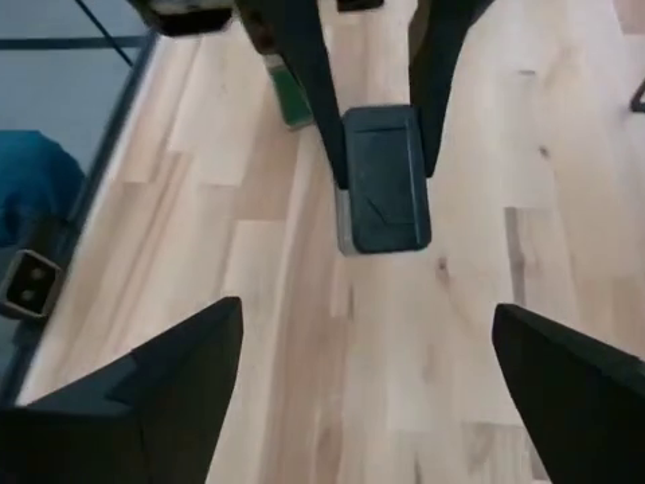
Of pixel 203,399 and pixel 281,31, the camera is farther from pixel 281,31.
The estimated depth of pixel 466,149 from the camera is 385 mm.
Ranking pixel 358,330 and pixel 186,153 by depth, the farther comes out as pixel 186,153.
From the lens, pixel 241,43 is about 488 mm away.
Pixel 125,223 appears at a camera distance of 393 mm.
